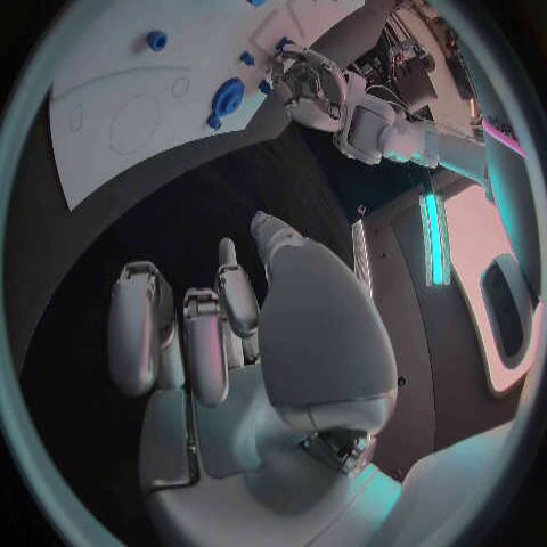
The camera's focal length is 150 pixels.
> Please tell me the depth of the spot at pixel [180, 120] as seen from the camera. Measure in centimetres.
15.6 cm.
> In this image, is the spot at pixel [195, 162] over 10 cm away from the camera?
Yes.
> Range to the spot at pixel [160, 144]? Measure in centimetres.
15.8 cm.
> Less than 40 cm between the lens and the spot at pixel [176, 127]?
Yes.
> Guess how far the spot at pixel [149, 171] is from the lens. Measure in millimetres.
191 mm.
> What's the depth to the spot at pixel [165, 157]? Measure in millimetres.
206 mm.
